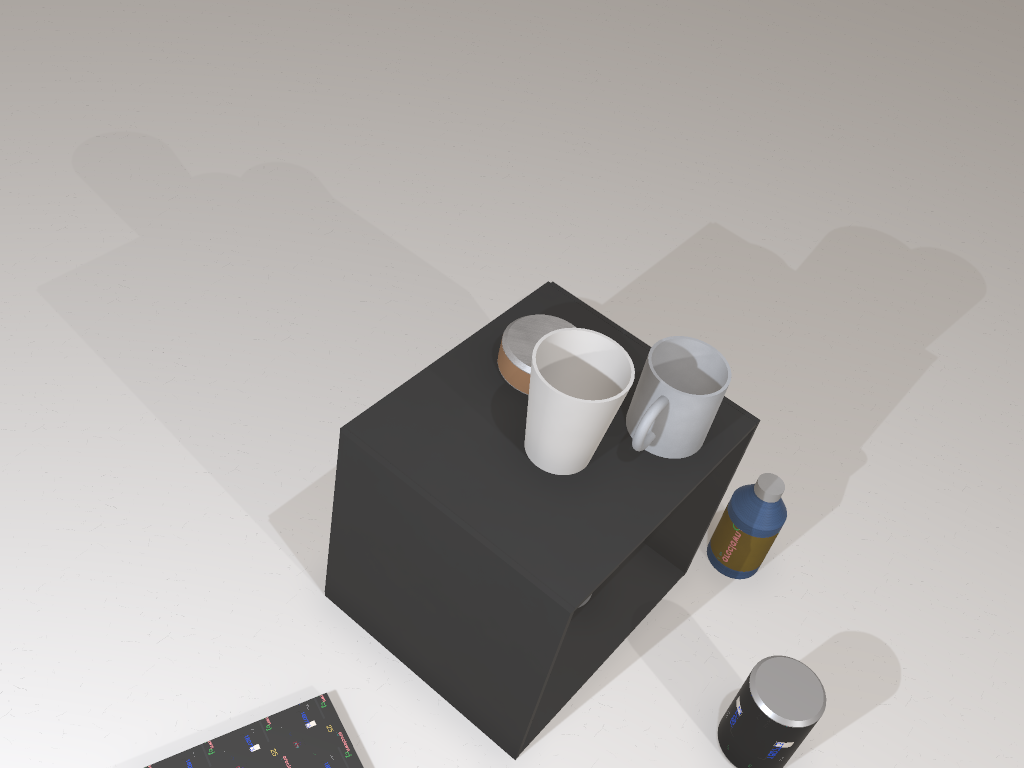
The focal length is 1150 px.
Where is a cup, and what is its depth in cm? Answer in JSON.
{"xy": [567, 419], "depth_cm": 94.8}
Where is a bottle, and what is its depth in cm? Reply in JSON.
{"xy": [748, 527], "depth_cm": 123.0}
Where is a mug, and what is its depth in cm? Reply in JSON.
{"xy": [671, 409], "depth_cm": 100.6}
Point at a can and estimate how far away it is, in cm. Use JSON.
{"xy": [771, 713], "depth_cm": 105.6}
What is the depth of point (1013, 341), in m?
1.676
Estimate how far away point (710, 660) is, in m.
1.213
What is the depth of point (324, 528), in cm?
124.5
